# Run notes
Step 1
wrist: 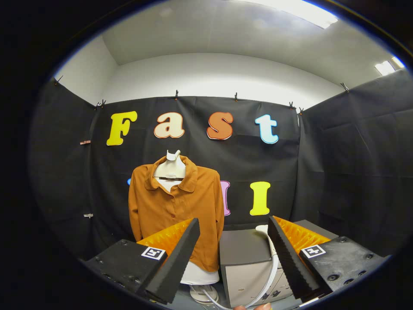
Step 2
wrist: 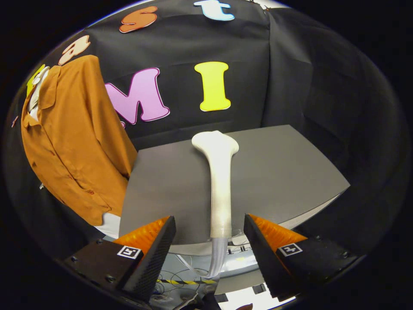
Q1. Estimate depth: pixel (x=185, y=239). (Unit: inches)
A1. Approximately 7.3 inches

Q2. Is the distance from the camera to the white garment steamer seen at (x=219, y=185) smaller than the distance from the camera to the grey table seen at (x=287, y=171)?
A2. Yes

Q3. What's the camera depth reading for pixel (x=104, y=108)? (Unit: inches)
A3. Approximately 8.7 inches

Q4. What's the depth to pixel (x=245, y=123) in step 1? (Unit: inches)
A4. Approximately 41.6 inches

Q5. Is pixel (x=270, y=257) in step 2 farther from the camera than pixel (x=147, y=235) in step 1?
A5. No

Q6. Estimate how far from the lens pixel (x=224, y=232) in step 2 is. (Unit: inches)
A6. Approximately 6.6 inches

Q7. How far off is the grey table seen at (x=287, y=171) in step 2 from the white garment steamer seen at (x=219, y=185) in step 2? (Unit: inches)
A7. Approximately 6.4 inches

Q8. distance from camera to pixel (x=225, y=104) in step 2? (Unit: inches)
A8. Approximately 28.0 inches

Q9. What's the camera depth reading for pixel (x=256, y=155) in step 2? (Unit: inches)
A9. Approximately 13.0 inches

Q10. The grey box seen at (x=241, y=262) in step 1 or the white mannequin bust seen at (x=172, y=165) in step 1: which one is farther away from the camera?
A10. The white mannequin bust

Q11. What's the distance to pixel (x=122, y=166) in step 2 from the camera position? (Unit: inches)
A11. Approximately 12.4 inches

